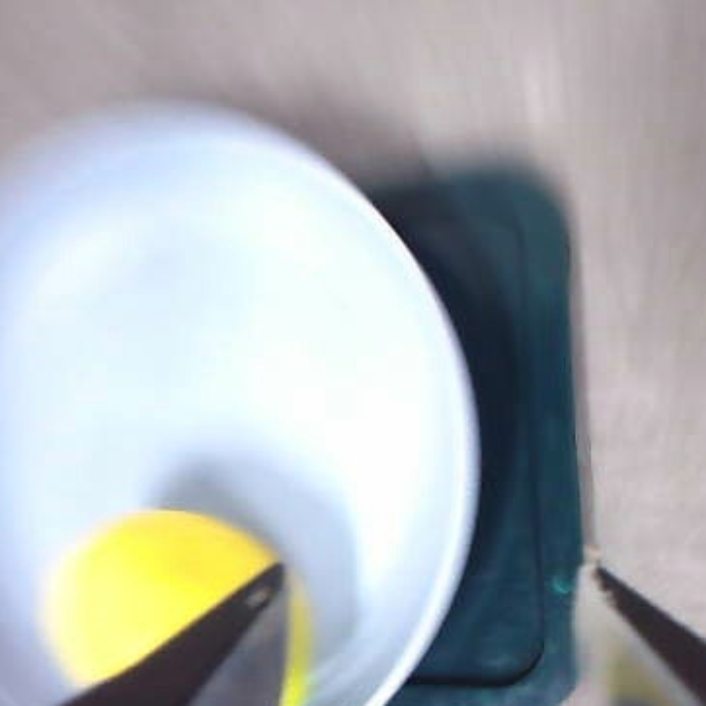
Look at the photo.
Q: In order to align with the lemon at [153, 570], should the arm translate left or right?
A: left
Q: The lemon at [153, 570] — how far ahead of the fingertips along the approach axis in cm? No need to be exact. Digits only.
A: 9
